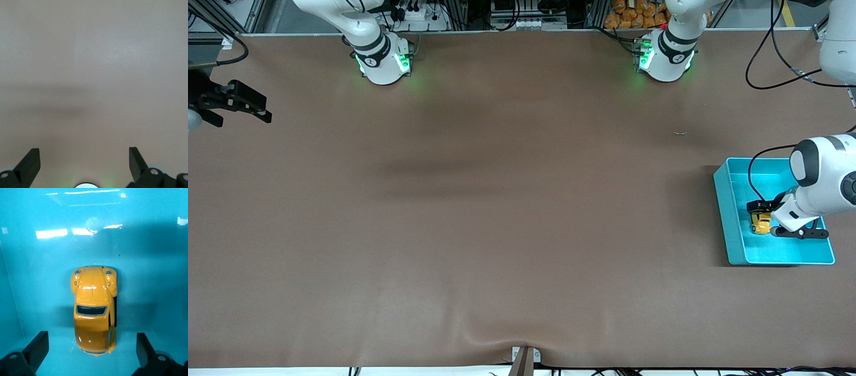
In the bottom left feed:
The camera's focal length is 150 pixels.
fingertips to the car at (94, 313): 38 mm
